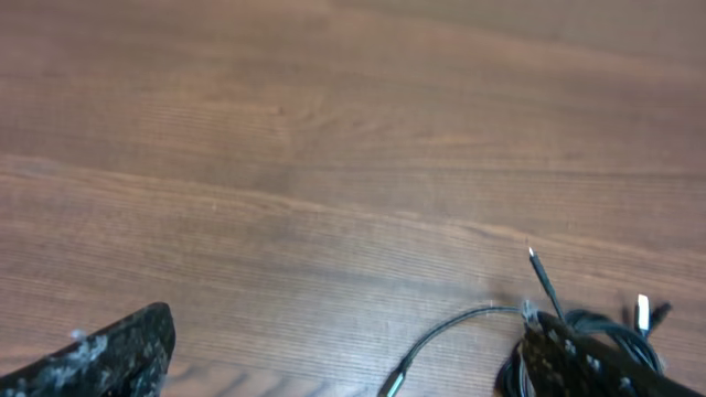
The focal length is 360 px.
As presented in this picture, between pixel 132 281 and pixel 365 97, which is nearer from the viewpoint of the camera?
pixel 132 281

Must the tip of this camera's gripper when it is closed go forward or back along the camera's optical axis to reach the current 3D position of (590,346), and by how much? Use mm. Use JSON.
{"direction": "back", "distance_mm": 23}

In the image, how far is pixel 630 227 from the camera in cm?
39.0

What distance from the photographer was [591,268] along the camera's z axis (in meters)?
0.356

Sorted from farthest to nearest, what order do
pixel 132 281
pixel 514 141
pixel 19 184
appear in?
1. pixel 514 141
2. pixel 19 184
3. pixel 132 281

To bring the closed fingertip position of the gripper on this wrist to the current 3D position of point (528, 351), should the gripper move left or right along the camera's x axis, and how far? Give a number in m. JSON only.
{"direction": "right", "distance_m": 0.047}

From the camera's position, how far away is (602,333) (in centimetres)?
31.7

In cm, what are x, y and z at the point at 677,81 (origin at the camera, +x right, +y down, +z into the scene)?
(51.2, -18.7, 56.2)

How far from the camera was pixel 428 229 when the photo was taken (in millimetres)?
357

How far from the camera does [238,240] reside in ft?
1.073

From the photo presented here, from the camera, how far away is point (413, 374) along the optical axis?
11.16 inches

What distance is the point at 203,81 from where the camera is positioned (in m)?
0.434

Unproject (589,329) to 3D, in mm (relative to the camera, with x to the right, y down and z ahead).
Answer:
(196, 108, 295)

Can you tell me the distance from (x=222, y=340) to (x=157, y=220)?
0.129 meters

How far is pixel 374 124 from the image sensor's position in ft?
1.405

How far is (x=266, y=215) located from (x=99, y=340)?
0.907 ft

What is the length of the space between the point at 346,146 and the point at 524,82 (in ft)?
0.962

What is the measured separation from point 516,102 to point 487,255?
0.813ft

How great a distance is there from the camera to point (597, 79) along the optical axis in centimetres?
53.5

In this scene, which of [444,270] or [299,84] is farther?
[299,84]

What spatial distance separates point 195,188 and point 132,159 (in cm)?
7.6

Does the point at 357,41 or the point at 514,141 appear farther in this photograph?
the point at 357,41

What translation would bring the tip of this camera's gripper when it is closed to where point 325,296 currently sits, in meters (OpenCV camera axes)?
(-0.023, 0.050, 0.214)

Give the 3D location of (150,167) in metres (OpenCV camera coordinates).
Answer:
(-0.205, -0.032, 0.359)

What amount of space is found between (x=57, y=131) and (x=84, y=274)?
0.570ft

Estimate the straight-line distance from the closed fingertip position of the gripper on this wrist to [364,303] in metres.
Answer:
0.222

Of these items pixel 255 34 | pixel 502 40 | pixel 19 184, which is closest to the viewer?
pixel 19 184
